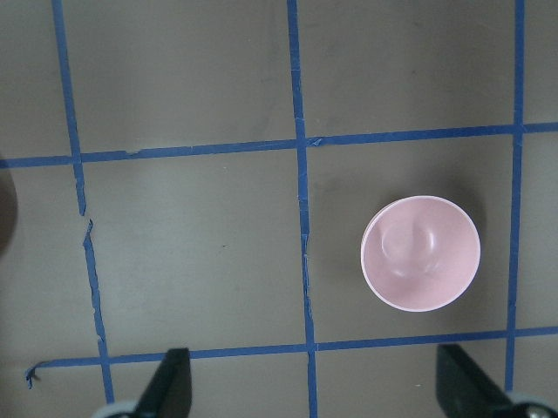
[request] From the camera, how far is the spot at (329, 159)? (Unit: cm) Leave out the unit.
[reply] 43.7
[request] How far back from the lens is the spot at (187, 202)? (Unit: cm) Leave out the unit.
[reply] 44.3
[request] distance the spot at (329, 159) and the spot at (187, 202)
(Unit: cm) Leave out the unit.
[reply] 16.1
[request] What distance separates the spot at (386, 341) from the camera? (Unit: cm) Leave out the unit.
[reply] 47.4
